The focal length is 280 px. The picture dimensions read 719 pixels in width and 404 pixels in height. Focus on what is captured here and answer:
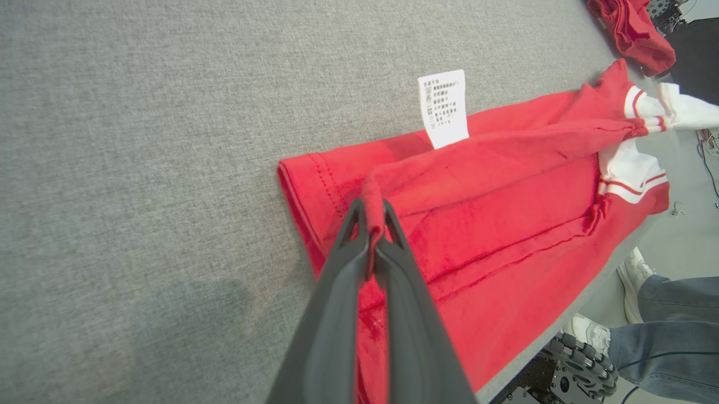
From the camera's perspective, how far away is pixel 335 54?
161mm

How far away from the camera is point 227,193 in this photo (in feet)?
0.397

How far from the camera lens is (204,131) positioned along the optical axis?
4.82 inches

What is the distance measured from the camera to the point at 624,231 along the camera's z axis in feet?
0.803

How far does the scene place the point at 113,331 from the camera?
0.314 feet

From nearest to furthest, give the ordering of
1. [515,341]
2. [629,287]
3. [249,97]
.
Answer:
[249,97] < [515,341] < [629,287]

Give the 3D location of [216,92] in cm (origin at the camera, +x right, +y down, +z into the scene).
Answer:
(-6.7, -4.7, 12.8)

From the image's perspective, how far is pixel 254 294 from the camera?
118 millimetres

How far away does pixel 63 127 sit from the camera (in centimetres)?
10.1

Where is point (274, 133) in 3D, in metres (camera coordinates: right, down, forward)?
(-0.041, -0.029, 0.136)

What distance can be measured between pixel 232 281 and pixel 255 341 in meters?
0.028

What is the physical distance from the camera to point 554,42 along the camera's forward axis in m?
0.293

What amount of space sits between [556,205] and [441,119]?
15.7 cm

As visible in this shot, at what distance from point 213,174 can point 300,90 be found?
0.063 meters

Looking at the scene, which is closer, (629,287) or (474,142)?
(474,142)

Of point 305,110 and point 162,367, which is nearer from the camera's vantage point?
point 162,367

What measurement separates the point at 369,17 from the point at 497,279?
0.612ft
